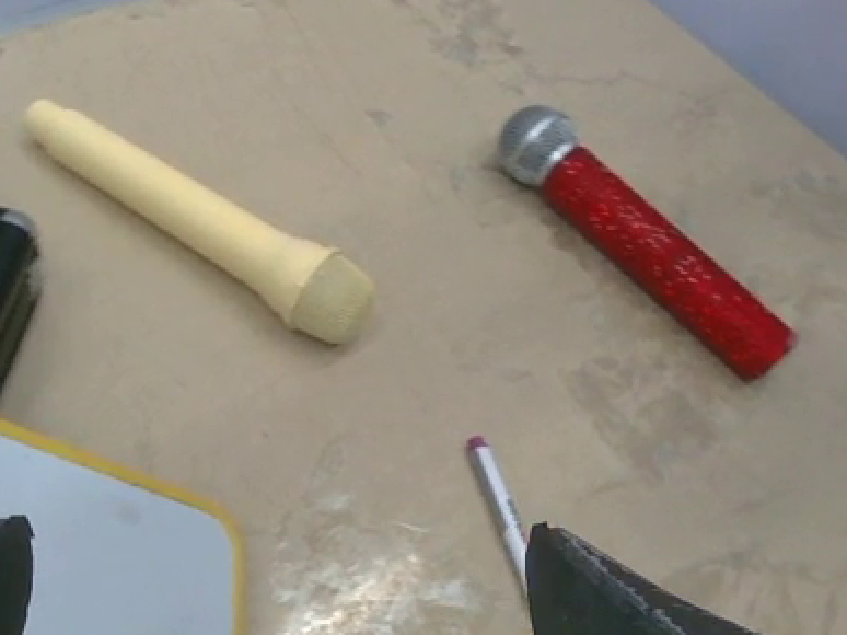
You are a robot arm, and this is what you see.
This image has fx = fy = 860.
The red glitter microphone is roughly 0.040 meters across.
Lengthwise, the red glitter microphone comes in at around 0.225 meters.
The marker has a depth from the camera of 0.437 meters.
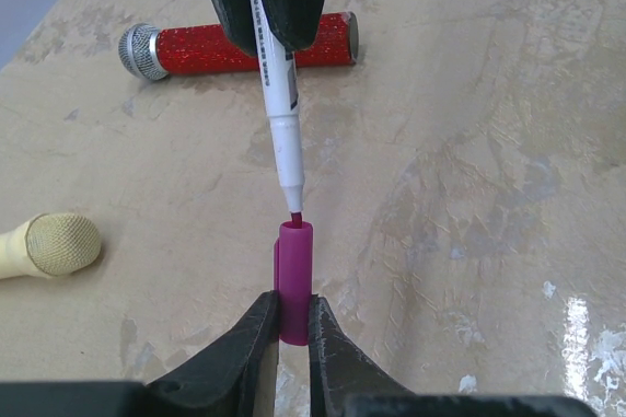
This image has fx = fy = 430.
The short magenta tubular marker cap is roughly 0.012 meters across.
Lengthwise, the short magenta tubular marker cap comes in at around 0.040 meters.
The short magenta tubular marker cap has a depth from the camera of 0.136 meters.
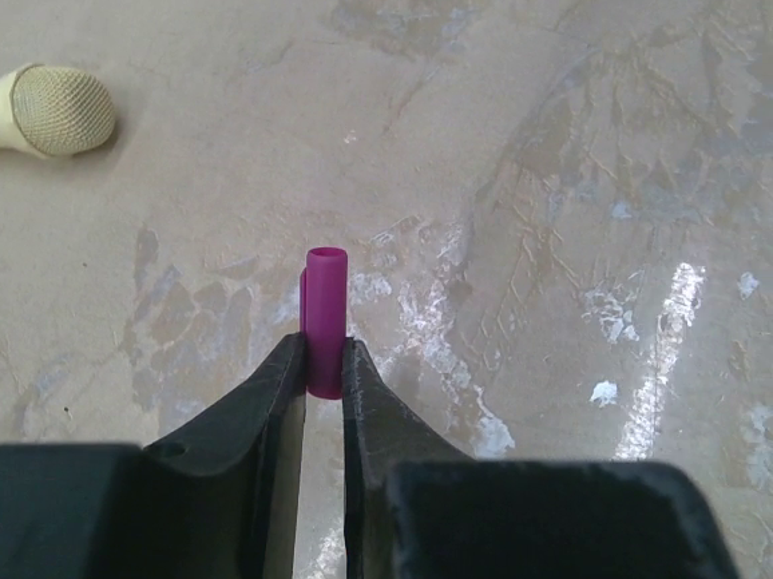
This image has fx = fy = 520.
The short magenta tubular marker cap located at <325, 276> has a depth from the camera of 0.136 meters.
